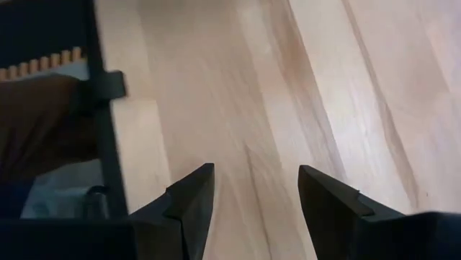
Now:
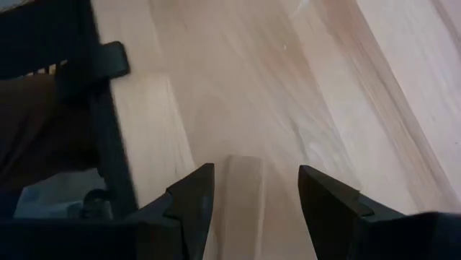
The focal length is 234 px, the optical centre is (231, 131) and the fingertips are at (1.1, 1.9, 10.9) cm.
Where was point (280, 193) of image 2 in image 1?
[231, 199]
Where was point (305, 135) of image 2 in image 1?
[253, 157]
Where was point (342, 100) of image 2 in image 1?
[284, 131]
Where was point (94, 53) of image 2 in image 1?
[100, 78]
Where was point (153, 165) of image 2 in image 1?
[140, 170]
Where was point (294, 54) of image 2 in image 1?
[254, 93]
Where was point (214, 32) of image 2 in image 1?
[194, 69]
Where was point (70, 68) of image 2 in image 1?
[81, 88]
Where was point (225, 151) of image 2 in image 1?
[193, 164]
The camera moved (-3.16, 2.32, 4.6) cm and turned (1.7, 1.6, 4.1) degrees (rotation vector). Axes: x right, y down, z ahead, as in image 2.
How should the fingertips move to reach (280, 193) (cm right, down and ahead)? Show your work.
Same point in image 1: (231, 199)
Lens distortion: small
Without the rotation = (231, 199) rotated by (-1.7, -1.6, -4.1) degrees = (230, 207)
Parallax in x = 230 - 280 = -50 px
Pixels from centre = 230 - 231 = -1 px
Depth = (focal length · move right - pixels from centre · move ahead) / parallax = (234 · (-3.16) - (-1) · 4.6) / (-50) = (-739.44 - (-4.6)) / (-50) = -734.84 / (-50) = 14.7 cm
Right of the camera = (x - centre x) · depth / focal length = (280 - 231) · 14.7 / 234 = 3.1 cm
Down from the camera = (y - centre y) · depth / focal length = (193 - 131) · 14.7 / 234 = 3.9 cm
Offset = (right, down, depth) - fingertips = (3.1, 3.9, 14.7) - (1.1, 1.9, 10.9) = (2.0, 2.0, 3.8) cm
If I closed now, would that point be between the fingertips? no
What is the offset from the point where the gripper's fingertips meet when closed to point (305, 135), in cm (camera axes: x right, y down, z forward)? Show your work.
Same point in image 1: (253, 157)
Lens distortion: small
Without the rotation = (253, 157) rotated by (-1.7, -1.6, -4.1) degrees = (249, 163)
Parallax in x = 249 - 305 = -56 px
Pixels from centre = 249 - 231 = 18 px
Depth = (focal length · move right - pixels from centre · move ahead) / parallax = (234 · (-3.16) - 18 · 4.6) / (-56) = (-739.44 - 82.8) / (-56) = -822.24 / (-56) = 14.7 cm
Right of the camera = (x - centre x) · depth / focal length = (305 - 231) · 14.7 / 234 = 4.6 cm
Down from the camera = (y - centre y) · depth / focal length = (135 - 131) · 14.7 / 234 = 0.3 cm
Offset = (right, down, depth) - fingertips = (4.6, 0.3, 14.7) - (1.1, 1.9, 10.9) = (3.5, -1.6, 3.8) cm
If I closed now, would that point be between the fingertips? no
